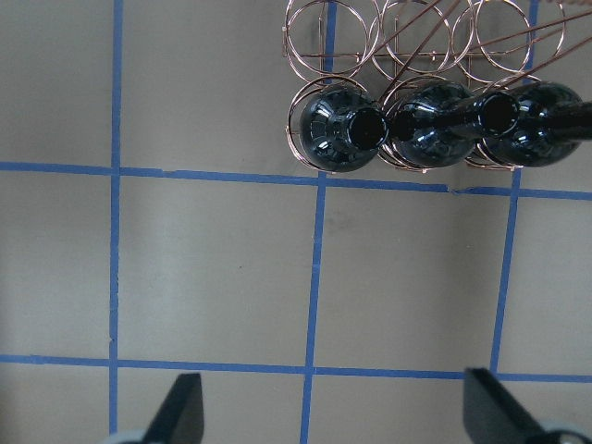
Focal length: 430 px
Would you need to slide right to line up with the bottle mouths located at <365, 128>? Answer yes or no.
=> yes
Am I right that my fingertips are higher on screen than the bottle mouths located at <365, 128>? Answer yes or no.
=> no
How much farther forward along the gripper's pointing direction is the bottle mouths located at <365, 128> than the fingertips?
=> approximately 10 centimetres
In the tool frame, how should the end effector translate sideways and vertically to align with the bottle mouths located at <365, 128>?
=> right: 3 centimetres, up: 11 centimetres
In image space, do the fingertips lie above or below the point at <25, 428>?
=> above
